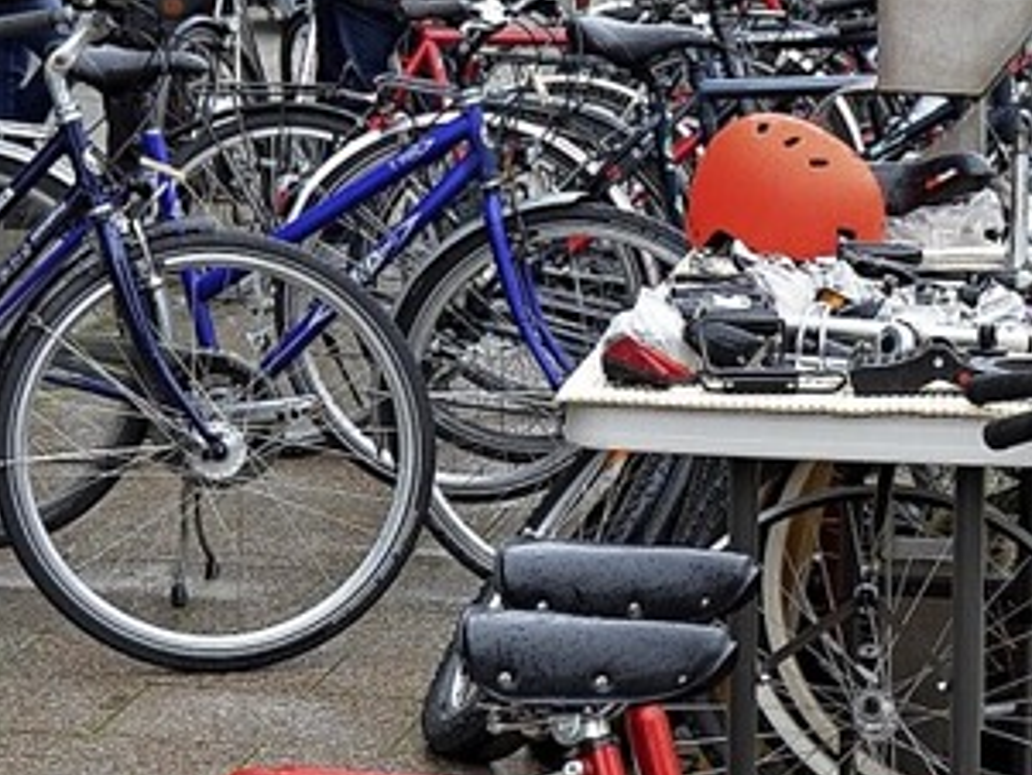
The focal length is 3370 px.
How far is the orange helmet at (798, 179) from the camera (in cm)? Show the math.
Endpoints: (686, 198), (885, 198)
Physical size ~ 29.6 cm
Size in the image = 885 - 686 = 199 px
Depth = focal length * physical size / size in the image = 3370 * 29.6 / 199 = 501.3 cm
